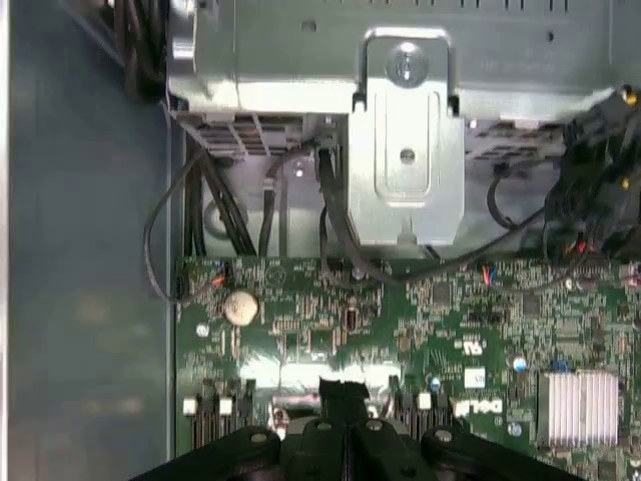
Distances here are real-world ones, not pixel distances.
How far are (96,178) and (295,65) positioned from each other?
9.1 cm

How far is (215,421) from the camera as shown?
0.240 meters

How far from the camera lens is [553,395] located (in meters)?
0.244

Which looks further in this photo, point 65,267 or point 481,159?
point 481,159

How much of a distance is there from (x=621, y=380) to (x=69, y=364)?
0.309 metres

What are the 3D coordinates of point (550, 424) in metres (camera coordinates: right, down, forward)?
(0.144, 0.110, 0.243)

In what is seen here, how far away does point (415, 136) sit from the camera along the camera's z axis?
16.4 centimetres

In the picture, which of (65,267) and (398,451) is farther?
(65,267)

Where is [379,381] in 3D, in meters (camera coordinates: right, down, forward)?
(0.038, 0.084, 0.248)

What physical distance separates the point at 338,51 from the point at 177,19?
6.2 cm

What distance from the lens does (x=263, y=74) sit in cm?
16.0

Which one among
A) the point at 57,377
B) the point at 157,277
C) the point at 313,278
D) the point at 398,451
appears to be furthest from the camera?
the point at 313,278

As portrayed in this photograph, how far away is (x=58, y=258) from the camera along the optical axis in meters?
0.126

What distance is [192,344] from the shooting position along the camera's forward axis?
243 millimetres

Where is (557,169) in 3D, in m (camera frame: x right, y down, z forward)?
(0.161, -0.052, 0.265)

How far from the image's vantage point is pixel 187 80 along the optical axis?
160 mm

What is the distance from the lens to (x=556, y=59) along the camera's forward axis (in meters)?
0.167

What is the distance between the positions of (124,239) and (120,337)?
0.142 feet

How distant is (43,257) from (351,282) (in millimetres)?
165

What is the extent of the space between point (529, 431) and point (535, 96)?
0.206m

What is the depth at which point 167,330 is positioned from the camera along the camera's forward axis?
235 millimetres

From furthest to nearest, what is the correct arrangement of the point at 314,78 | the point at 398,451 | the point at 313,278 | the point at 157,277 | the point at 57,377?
the point at 313,278 > the point at 157,277 > the point at 314,78 > the point at 57,377 > the point at 398,451

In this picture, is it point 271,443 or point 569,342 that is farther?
point 569,342
